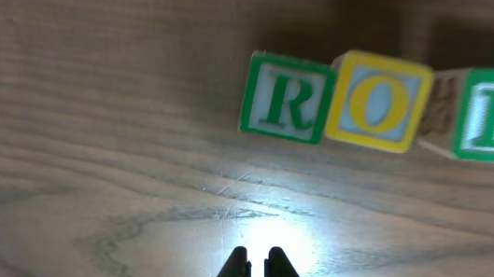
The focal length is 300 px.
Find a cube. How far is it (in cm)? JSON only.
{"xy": [486, 119], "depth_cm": 9.9}
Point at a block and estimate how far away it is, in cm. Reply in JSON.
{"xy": [288, 93], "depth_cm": 10.5}
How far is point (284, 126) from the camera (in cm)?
10.7
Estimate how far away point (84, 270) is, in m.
0.168
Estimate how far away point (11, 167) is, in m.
0.157
